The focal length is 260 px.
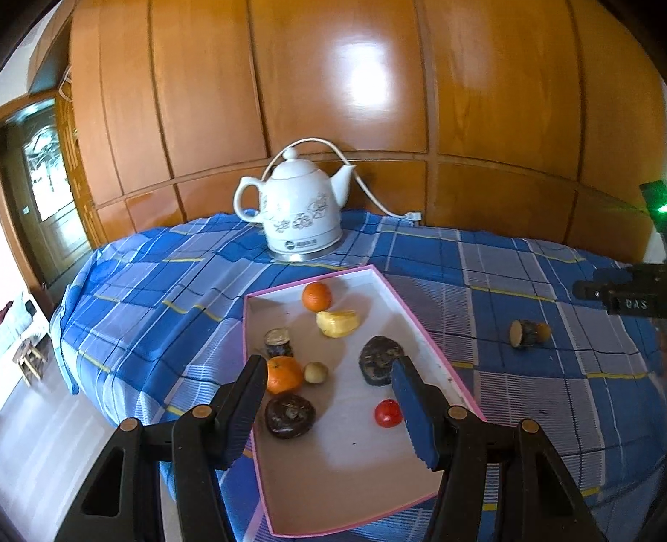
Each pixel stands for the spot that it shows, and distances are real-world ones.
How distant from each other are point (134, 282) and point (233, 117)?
47.8cm

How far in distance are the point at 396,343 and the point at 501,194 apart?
1.528 feet

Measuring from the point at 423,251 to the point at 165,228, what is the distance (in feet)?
2.602

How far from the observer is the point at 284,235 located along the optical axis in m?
0.449

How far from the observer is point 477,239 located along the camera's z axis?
0.492 m

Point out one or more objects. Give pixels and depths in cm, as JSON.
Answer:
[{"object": "pink-rimmed white tray", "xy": [345, 448], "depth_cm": 18.7}]

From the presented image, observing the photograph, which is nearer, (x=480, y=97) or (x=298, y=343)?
(x=298, y=343)

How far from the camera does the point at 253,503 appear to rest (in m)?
0.141

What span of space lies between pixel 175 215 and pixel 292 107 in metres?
0.568

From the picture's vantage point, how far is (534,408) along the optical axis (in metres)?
0.185

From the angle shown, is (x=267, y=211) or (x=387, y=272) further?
(x=267, y=211)

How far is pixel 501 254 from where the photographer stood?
44.0 cm

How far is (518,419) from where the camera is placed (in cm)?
18.0

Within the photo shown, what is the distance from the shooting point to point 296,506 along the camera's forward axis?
143 mm

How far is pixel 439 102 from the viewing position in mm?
425

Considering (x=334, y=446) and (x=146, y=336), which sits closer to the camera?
(x=334, y=446)

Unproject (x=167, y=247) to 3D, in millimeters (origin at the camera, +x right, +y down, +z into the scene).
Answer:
(-464, -76, 630)

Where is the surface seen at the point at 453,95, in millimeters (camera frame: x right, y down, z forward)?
(244, -363, 404)
